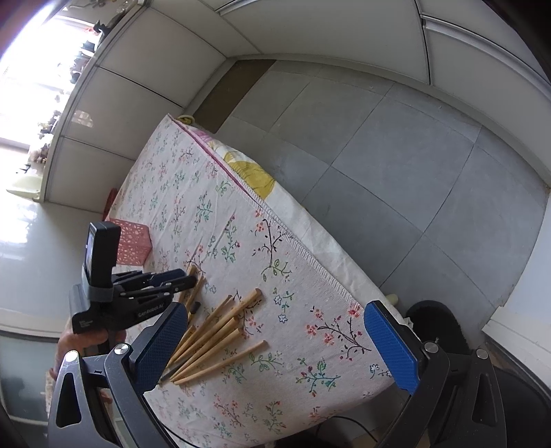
Going straight from the spot at pixel (352, 281) to the grey tiled floor at (396, 165) covers 0.424 m.
The distance separating the spot at pixel (306, 303) and the spot at pixel (207, 233) is roughly 0.169 m.
In the real scene, the spot at pixel (309, 189) and the spot at pixel (356, 152) are separated by 0.169 m, point to point.
Relative to the camera, the grey tiled floor at (396, 165) sits at a depth of 0.438 m.
